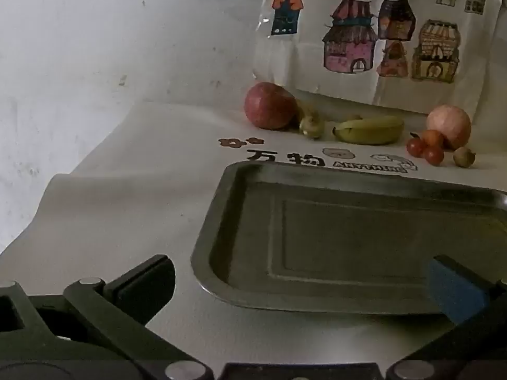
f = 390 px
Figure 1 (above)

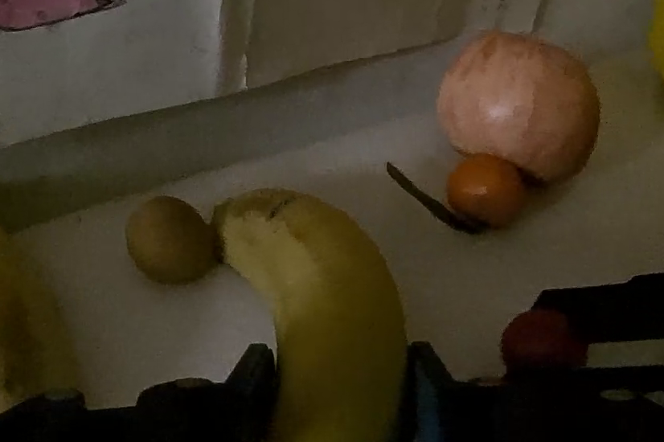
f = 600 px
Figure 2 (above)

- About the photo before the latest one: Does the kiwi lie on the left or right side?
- right
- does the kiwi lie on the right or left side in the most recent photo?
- left
